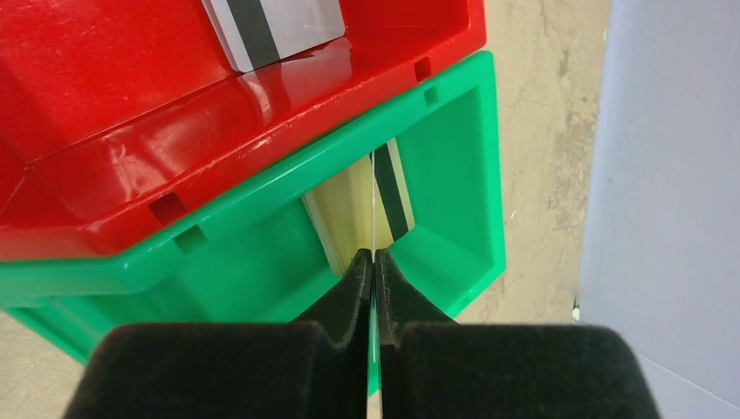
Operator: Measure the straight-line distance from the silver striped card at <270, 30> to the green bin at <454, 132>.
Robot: 87 millimeters
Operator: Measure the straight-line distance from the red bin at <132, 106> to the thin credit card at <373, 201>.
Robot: 121 millimeters
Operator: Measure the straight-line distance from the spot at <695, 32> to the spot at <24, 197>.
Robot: 454 millimeters
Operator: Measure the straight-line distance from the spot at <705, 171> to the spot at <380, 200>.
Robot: 348 millimeters
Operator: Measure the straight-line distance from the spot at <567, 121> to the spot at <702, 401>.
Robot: 411 millimeters
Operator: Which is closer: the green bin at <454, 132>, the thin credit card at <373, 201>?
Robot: the green bin
